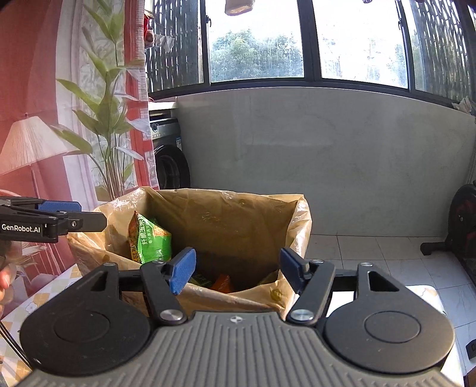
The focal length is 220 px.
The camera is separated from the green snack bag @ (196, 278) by 14.4 inches.
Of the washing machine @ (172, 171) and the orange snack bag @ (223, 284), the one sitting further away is the washing machine.
